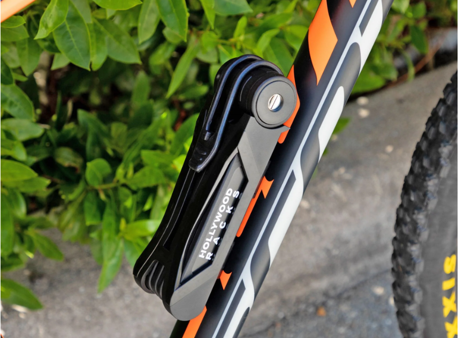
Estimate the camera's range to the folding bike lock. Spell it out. forty centimetres
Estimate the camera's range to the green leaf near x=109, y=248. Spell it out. fifty-five centimetres
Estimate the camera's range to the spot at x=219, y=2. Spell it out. forty-eight centimetres
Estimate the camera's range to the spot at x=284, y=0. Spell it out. fifty-four centimetres
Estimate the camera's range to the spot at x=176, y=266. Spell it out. forty-one centimetres
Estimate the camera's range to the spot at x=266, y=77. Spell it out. thirty-eight centimetres
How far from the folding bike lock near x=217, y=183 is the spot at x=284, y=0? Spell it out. twenty-three centimetres
